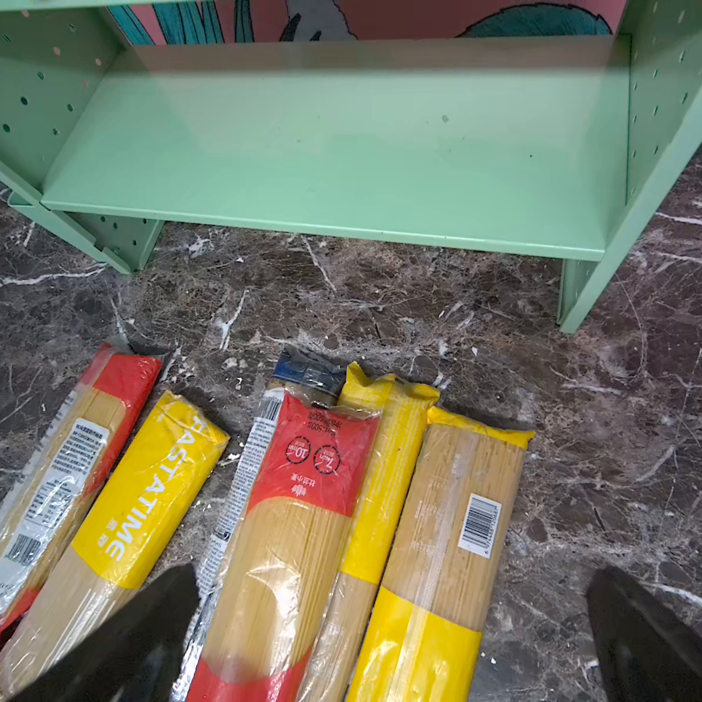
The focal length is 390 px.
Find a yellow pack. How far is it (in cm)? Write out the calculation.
Pixel: (178, 444)
Edges: (114, 471), (184, 513)
Span in the image = √((184 − 114)² + (513 − 471)²) = 82 px
Real span ≈ 7.9 cm
Distance from the camera = focal length × real span ÷ span in the image = 390 × 7.9 ÷ 82 = 37.6 cm
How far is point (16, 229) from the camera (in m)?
0.55
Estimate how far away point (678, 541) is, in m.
0.30
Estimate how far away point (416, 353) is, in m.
0.39
